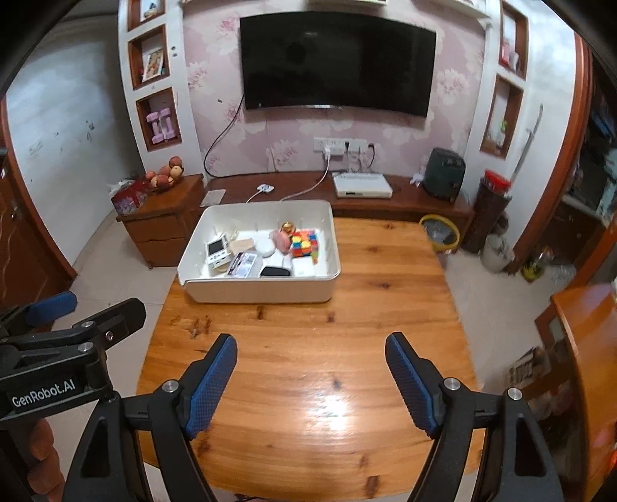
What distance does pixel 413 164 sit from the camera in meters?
1.39

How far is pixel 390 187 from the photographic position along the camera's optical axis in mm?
1248

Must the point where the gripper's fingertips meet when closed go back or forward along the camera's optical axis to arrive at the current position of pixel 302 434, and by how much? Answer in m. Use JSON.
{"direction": "forward", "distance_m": 0.173}

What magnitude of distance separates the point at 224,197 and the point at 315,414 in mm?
1257

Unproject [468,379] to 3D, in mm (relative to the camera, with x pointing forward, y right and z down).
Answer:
(344, 293, 200)

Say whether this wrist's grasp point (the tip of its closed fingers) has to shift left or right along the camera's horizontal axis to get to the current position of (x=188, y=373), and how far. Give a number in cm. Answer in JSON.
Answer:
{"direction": "left", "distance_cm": 5.1}

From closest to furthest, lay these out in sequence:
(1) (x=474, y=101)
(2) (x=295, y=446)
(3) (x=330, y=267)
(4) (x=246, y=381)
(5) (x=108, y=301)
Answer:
1. (2) (x=295, y=446)
2. (4) (x=246, y=381)
3. (3) (x=330, y=267)
4. (1) (x=474, y=101)
5. (5) (x=108, y=301)

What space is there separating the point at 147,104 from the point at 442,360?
72.44 inches

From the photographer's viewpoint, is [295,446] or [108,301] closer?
[295,446]

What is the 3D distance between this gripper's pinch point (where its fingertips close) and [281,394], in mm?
273

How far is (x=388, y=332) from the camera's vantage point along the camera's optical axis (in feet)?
1.38

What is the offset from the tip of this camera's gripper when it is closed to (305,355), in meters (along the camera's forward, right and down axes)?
(0.262, -0.012, 0.105)

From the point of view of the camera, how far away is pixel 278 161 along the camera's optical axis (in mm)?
1391

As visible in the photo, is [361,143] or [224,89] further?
[361,143]

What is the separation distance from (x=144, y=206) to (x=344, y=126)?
124.4 cm

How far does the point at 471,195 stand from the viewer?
1411mm

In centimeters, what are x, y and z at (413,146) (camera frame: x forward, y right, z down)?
(129.1, 66.0, -81.6)

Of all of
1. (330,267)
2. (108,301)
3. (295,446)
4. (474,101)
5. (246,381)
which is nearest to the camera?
(295,446)

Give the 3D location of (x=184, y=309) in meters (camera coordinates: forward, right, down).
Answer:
(0.446, -0.266, 0.076)

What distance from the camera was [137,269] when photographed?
1375mm

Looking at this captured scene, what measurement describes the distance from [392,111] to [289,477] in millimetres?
1555

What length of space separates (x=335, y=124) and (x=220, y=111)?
69.1cm

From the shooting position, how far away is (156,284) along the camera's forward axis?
51.17 inches

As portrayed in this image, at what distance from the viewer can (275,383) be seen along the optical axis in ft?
1.17

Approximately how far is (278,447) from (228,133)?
1520mm

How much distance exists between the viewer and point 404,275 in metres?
0.51
